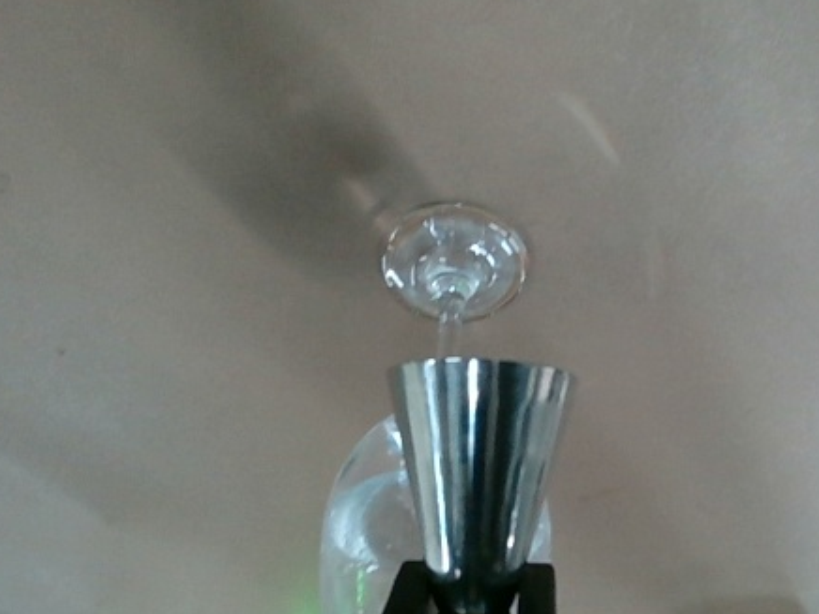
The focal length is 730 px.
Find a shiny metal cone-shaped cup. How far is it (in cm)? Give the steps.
Position in the image: (479, 421)
Endpoints: (480, 359), (480, 613)
Size in pixels = 613 − 359 = 254 px
Actual size ≈ 4.9 cm
Distance from the camera = focal length × actual size ÷ size in pixels = 730 × 4.9 ÷ 254 = 14.1 cm
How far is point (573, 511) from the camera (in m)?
0.507
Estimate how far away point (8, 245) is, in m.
0.329
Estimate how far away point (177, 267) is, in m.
0.342
